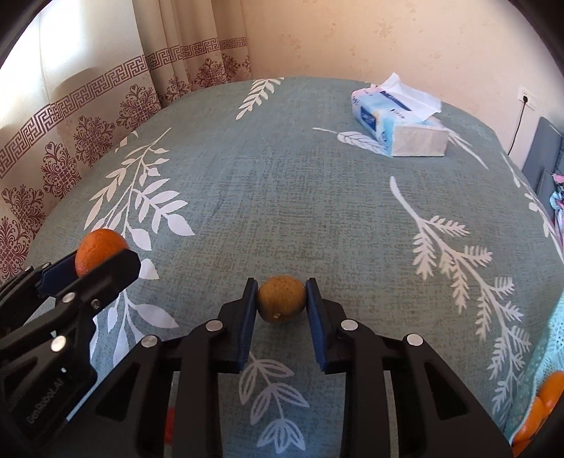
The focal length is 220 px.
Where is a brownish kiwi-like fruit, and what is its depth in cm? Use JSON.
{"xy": [281, 298], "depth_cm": 10.6}
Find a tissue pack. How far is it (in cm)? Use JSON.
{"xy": [396, 119], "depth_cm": 18.5}
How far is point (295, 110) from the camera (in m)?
0.301
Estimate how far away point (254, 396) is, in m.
0.097
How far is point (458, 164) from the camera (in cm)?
20.0
